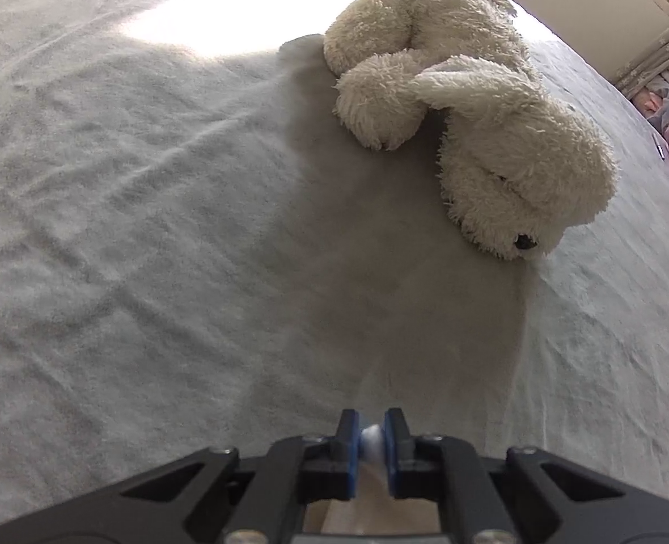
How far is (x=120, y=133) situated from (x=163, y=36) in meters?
0.119

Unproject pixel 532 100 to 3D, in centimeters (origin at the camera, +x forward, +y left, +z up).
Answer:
(22.6, -11.8, 10.9)

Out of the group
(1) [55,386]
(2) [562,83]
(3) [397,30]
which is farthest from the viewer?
(2) [562,83]

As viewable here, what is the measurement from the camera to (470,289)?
259mm

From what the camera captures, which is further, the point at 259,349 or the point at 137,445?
the point at 259,349

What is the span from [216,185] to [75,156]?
8.3cm

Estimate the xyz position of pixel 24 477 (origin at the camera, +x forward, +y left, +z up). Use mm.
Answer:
(114, 120, -72)

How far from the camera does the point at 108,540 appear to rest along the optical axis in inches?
2.04

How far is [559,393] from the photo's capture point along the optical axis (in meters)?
0.247

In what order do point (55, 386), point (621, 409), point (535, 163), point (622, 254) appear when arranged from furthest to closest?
1. point (622, 254)
2. point (621, 409)
3. point (535, 163)
4. point (55, 386)

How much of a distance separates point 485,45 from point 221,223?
23.7 cm

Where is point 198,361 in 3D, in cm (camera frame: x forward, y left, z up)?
(17.0, 5.8, -3.7)

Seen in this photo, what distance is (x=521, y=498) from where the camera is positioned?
7.3cm

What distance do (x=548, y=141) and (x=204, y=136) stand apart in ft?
0.664

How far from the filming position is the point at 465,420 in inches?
8.15

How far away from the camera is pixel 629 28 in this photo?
4.846 ft

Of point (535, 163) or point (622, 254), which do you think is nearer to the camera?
point (535, 163)

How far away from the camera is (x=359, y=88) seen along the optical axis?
0.883 feet

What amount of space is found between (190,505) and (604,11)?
7.874 ft

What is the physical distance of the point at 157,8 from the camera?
291 millimetres

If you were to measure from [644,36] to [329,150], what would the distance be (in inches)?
88.09

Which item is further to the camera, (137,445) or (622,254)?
(622,254)

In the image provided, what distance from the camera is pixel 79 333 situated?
15.2 cm
